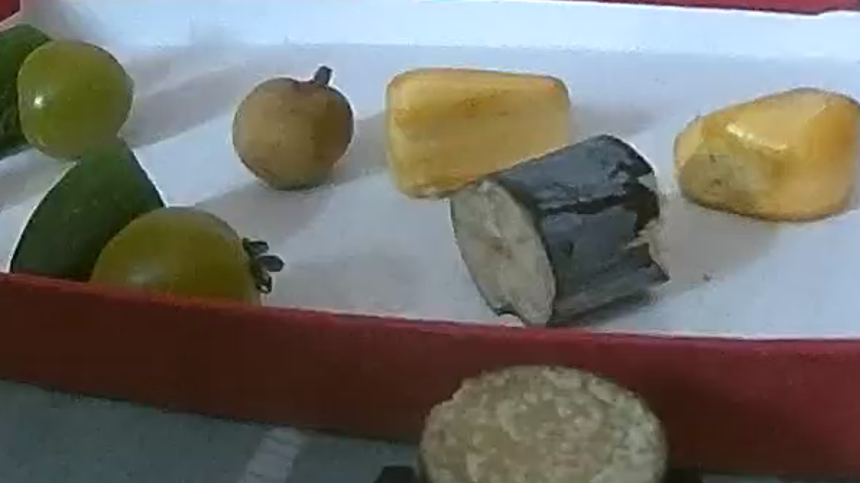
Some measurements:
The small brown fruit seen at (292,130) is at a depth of 27.0 centimetres.
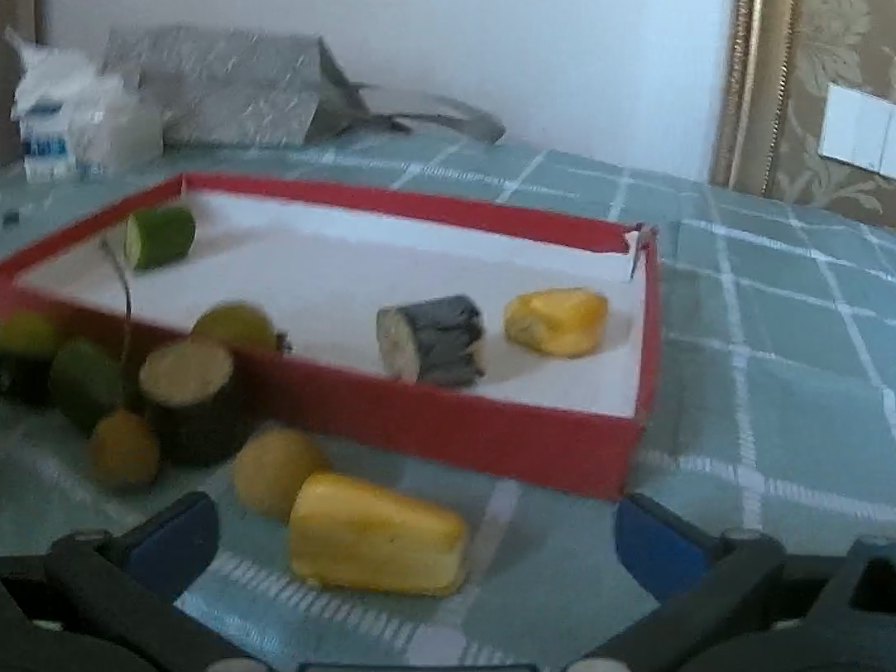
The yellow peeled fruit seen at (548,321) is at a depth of 26.7 centimetres.
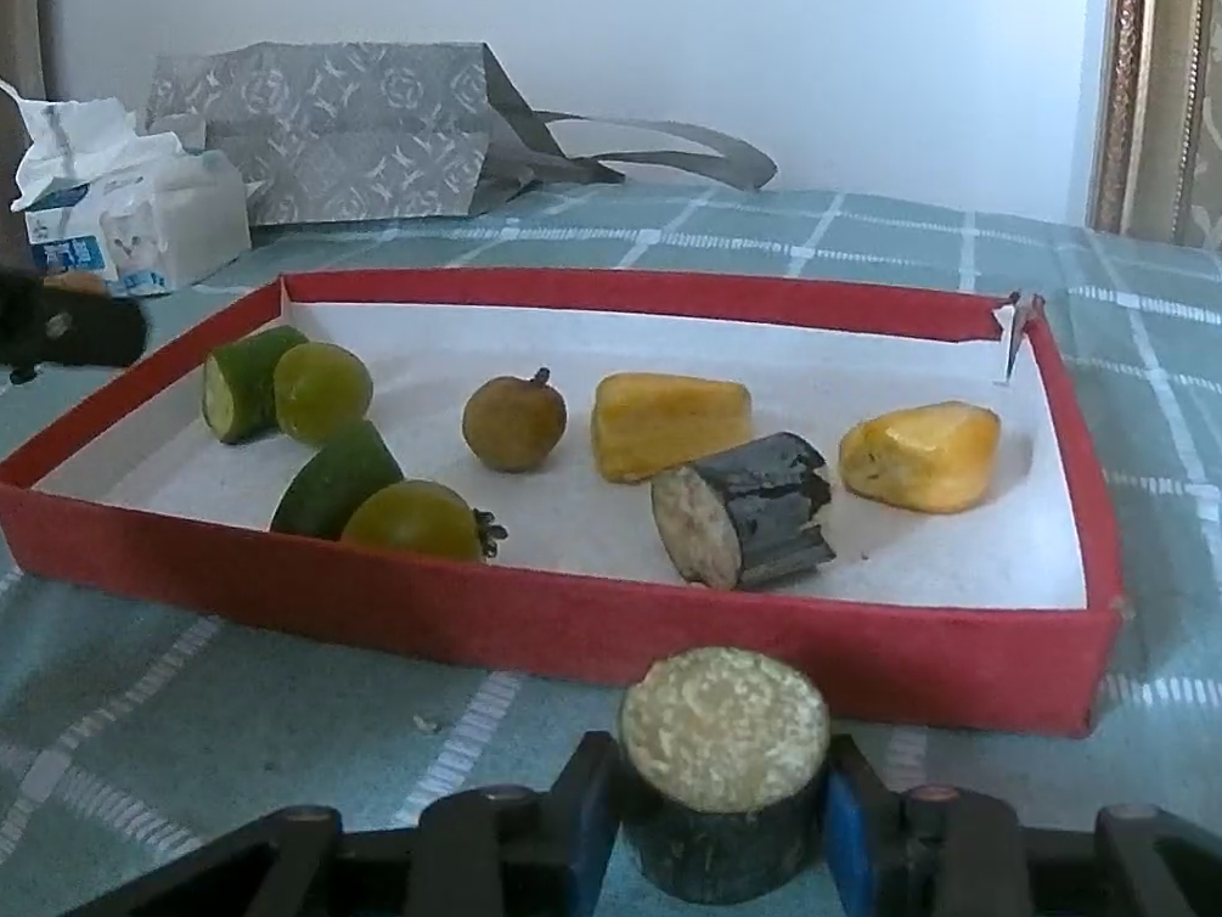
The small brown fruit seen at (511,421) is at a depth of 26.5 centimetres.
